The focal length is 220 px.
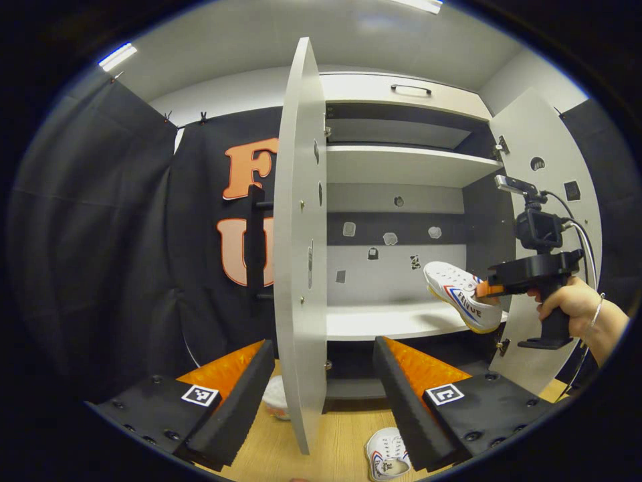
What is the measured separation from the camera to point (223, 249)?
0.861 m

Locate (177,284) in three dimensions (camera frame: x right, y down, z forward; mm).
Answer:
(-700, 239, 852)

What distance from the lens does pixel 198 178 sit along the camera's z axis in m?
0.910

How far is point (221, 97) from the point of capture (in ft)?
3.419

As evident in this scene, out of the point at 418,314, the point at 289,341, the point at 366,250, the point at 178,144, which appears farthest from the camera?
the point at 178,144

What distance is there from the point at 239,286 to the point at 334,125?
79.6cm

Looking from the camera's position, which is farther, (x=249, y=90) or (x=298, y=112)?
(x=249, y=90)

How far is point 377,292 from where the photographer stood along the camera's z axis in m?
0.654

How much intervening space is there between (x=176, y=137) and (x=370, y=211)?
4.252 feet

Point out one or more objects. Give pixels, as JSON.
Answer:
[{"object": "floor", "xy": [341, 442]}, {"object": "handle", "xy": [410, 88]}]

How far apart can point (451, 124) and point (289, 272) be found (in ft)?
2.343

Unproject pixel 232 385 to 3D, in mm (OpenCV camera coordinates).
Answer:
(-47, 87, 81)

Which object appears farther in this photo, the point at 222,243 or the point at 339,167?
the point at 222,243

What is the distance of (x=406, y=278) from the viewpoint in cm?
64.3

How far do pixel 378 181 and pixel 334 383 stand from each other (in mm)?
693

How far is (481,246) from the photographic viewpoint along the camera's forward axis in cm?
53.3

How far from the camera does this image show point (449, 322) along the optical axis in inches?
15.27

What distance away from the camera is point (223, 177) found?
905 millimetres
